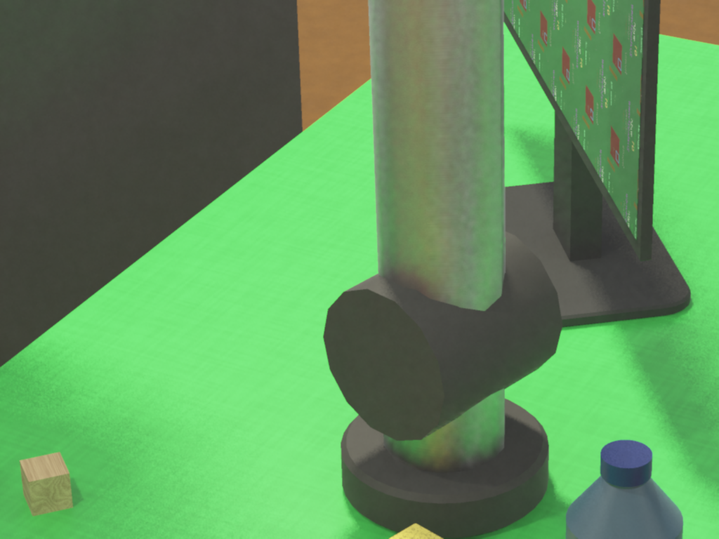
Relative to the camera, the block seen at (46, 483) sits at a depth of 1.61 m.
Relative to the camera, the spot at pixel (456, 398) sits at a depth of 1.53 m.
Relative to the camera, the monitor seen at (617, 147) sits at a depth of 1.66 m.
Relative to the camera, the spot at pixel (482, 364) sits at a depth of 1.54 m.
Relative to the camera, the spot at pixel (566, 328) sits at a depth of 1.82 m.
